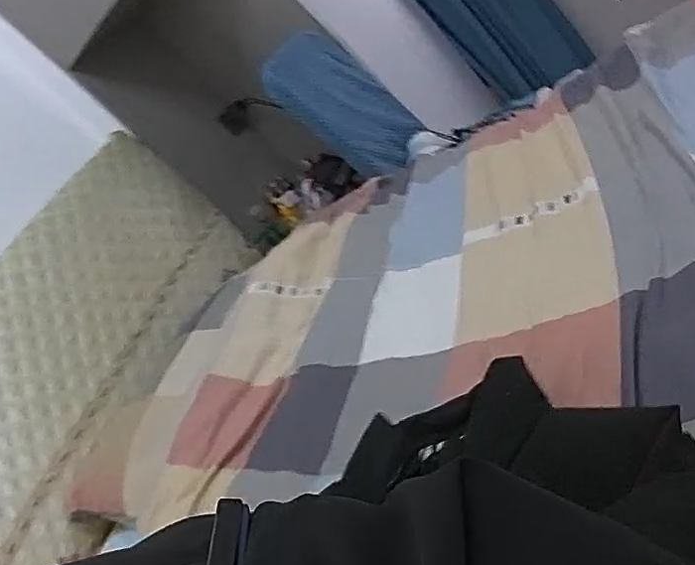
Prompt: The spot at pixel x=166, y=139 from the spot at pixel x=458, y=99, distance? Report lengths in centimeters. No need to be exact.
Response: 101 cm

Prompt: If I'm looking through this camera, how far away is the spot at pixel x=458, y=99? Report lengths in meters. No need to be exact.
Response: 2.03 m

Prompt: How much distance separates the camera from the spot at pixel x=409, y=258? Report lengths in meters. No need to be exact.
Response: 0.97 m

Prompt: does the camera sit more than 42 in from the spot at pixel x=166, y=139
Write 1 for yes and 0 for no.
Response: 1

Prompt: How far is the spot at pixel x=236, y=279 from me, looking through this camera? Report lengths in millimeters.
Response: 1282 mm

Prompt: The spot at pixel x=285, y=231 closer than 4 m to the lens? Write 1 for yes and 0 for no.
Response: 1

